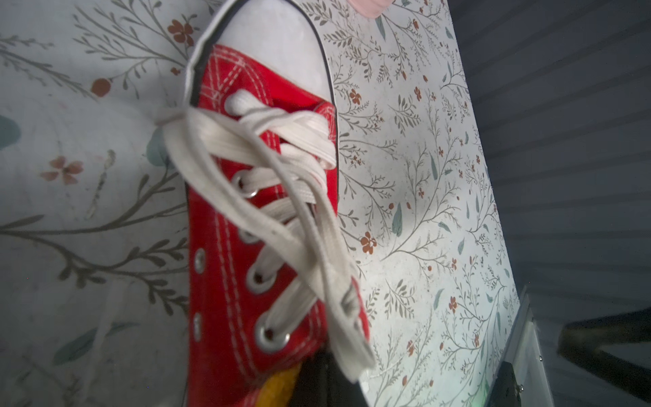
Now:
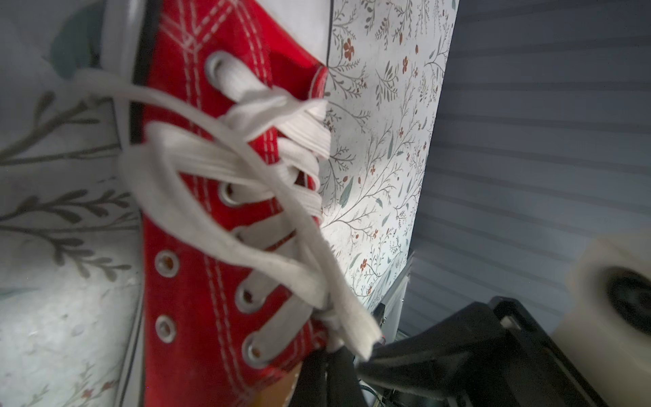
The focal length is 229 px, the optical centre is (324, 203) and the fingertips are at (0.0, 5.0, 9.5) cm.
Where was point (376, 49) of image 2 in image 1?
[382, 89]
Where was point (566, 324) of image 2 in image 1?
out of view
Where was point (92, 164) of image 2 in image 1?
[171, 219]
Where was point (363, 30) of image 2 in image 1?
[364, 80]
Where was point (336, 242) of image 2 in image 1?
[404, 276]
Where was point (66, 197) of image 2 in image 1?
[156, 246]
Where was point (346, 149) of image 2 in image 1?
[381, 178]
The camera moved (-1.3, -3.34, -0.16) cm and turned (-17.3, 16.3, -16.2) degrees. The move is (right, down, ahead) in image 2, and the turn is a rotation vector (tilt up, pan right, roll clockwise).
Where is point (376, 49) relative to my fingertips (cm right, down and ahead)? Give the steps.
In image 1: (382, 89)
Lens distortion: small
Corrected for the turn = (382, 89) rotated by (17.3, -16.3, 16.2) degrees = (366, 12)
Shift in y = 12 - 49 = -37 px
Pixels from centre = 12 - 203 = -191 px
Depth = (focal length · move down - pixels from centre · move ahead) / shift = (229 · (-3.34) - (-191) · (-0.16)) / (-37) = (-764.86 - 30.56) / (-37) = -795.42 / (-37) = 21.5 cm
Right of the camera ≈ 4.9 cm
Down from the camera ≈ -13.6 cm
From the fingertips = (right, down, depth) - fingertips = (4.9, -13.6, 21.5) - (0.0, 5.0, 9.5) = (4.9, -18.6, 12.0) cm
Between the fingers? no
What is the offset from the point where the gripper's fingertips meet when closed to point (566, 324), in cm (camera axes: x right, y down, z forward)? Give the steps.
In image 1: out of view, so can't triangulate
Estimated depth ≈ 10.6 cm
Right of the camera ≈ 11.3 cm
Down from the camera ≈ 5.3 cm
From the fingertips = (right, down, depth) - fingertips = (11.3, 5.3, 10.6) - (0.0, 5.0, 9.5) = (11.3, 0.3, 1.1) cm
Between the fingers? no
